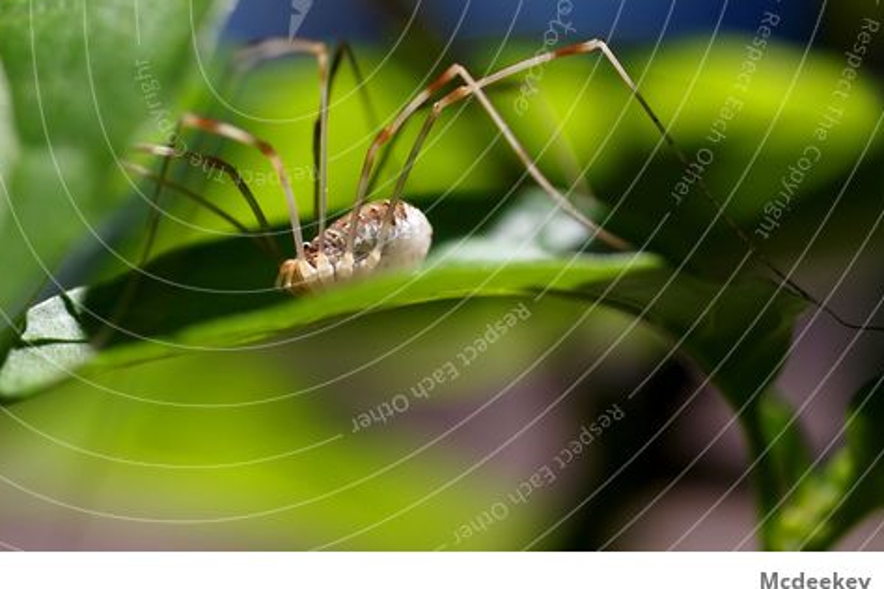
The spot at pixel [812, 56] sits 8 centimeters from the camera.
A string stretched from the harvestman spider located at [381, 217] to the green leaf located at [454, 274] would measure 1 centimeter.
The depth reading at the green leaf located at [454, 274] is 7 centimeters.
